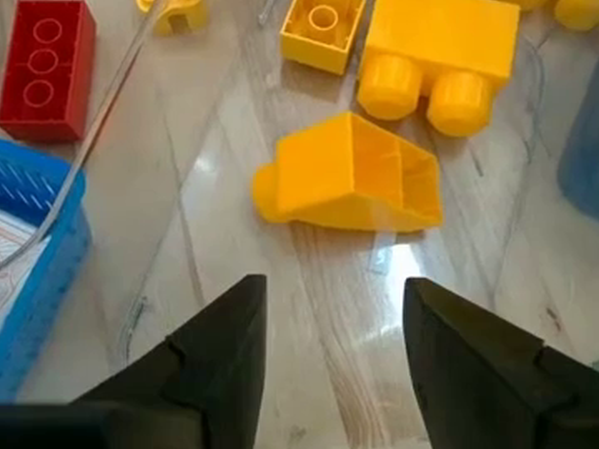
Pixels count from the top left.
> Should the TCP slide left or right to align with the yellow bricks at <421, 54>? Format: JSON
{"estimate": "right"}
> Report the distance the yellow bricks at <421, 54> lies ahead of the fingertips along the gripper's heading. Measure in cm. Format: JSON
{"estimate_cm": 14.5}
